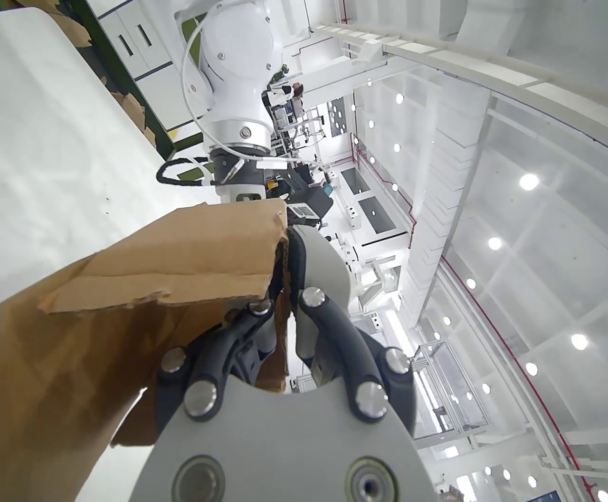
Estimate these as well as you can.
Depth comparison between the point at (334, 139) and the point at (515, 209): which is farther? Answer in a sentence.
Answer: That's the point at (334, 139).
What is the distance between the camera and the point at (534, 249)? Answer in a sentence.
Answer: It's roughly 3.19 metres from the lens.
Distance of the point at (436, 16) from the lens? Tell me briefly.
Answer: Close to 3.02 metres.
depth of the point at (507, 400)
Answer in a sentence.
Answer: It's 4.26 metres away.
What distance separates the point at (447, 352) from the point at (436, 16)? Tell me briefly.
Answer: approx 4.79 metres
Check whether the point at (343, 71) lies at a greater depth than the point at (447, 352). Answer yes or no.
Answer: Yes
How far is the point at (334, 139) located from the point at (507, 400)? Answer in a sentence.
Answer: I'd say 7.37 metres.
